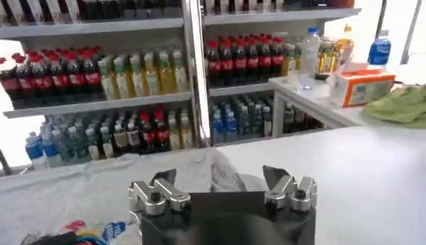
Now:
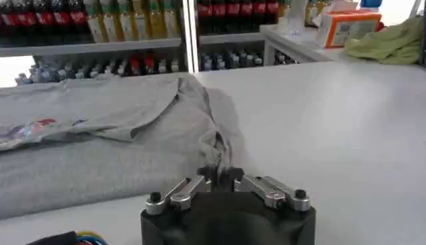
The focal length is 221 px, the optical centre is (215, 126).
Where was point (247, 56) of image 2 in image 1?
[255, 106]
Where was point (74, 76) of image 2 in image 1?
[84, 133]
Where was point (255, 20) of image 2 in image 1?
[262, 73]
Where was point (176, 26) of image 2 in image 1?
[186, 81]
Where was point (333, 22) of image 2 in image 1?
[349, 84]
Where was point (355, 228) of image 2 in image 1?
out of view
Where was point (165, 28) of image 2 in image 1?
[175, 84]
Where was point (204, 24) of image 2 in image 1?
[213, 78]
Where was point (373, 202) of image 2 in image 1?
out of view
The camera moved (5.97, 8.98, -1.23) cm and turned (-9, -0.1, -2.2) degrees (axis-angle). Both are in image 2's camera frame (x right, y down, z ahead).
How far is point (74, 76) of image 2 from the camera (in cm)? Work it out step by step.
In image 1: (84, 133)
Lens distortion: small
Without the rotation = (84, 133) rotated by (9, 0.1, 2.2) degrees = (84, 93)
Disparity in y = 93 - 76 = 17 px
Pixels from centre = 93 - 126 = -33 px
Depth = (focal length * move down - pixels from centre * move ahead) / disparity = (221 * 8.98 - (-33) * (-1.23)) / 17 = (1984.58 - 40.59) / 17 = 1943.99 / 17 = 114.4 cm
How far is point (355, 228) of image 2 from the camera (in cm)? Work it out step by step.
In image 1: out of view, so can't triangulate
Depth by eye ~ 17.8 cm
